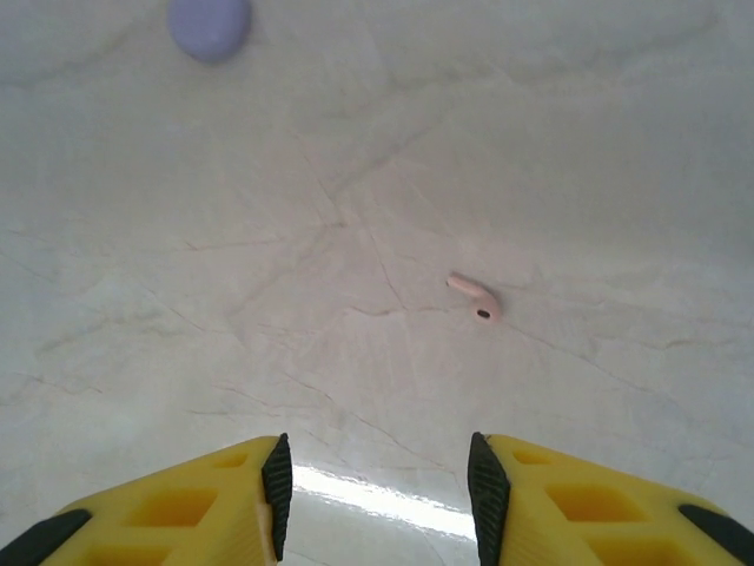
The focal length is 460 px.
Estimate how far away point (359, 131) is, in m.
0.256
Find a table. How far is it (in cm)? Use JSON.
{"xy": [567, 142], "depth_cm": 22.8}
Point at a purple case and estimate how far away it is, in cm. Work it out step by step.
Location: (209, 22)
Opposite edges: (170, 31), (249, 31)
Size in the image = 249 - 170 = 79 px
Physical size ~ 4.7 cm
Distance from the camera = focal length * physical size / size in the image = 460 * 4.7 / 79 = 27.4 cm
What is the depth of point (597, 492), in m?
0.068
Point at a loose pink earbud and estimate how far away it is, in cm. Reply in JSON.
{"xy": [475, 296], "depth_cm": 23.7}
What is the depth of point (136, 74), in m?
0.299
